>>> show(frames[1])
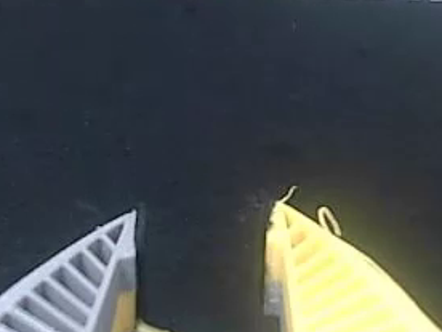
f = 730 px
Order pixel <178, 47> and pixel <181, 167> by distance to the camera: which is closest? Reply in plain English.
That's pixel <181, 167>.
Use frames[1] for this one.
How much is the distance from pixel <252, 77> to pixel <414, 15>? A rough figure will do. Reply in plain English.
They're about 160 millimeters apart.
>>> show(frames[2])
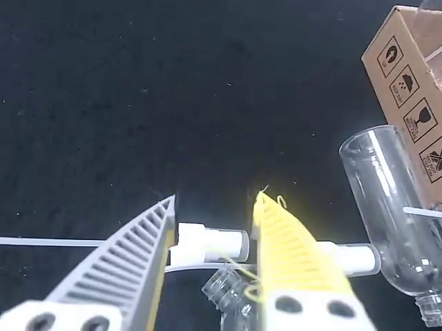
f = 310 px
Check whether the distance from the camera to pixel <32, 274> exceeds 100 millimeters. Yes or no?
Yes
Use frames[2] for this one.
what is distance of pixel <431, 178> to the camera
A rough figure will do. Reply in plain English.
I'd say 265 millimeters.
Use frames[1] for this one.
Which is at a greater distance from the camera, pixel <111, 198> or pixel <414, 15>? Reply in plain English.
pixel <414, 15>
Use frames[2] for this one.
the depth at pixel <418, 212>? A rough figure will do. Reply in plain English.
221 millimeters from the camera.
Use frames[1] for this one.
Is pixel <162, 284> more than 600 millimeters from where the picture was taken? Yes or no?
No
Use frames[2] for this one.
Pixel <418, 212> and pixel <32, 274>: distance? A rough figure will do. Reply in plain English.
Estimated: 275 millimeters.
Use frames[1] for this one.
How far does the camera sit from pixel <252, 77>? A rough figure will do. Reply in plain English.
465 millimeters from the camera.
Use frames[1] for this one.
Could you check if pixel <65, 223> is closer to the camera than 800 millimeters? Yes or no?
Yes
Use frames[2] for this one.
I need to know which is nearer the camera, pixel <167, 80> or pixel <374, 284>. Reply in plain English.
It looks like pixel <374, 284> is nearer.
